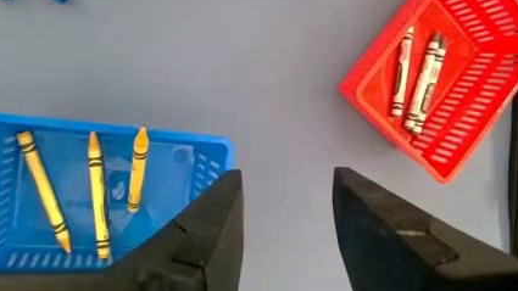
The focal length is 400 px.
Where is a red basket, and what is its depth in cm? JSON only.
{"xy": [464, 4], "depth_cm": 33.5}
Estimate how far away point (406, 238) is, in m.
0.067
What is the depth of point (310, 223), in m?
0.338
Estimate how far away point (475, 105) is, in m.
0.330
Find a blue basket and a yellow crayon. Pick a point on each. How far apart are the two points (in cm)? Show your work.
Blue basket: at (4, 240), depth ≈ 26.4 cm
Yellow crayon: at (26, 143), depth ≈ 26.2 cm
Difference in the image plane ≈ 6.8 cm
Depth difference = 26.4 - 26.2 = 0.2 cm
Straight-line distance = sqrt(difference in the image plane^2 + depth difference^2) = sqrt(6.8^2 + 0.2^2) = 6.8 cm
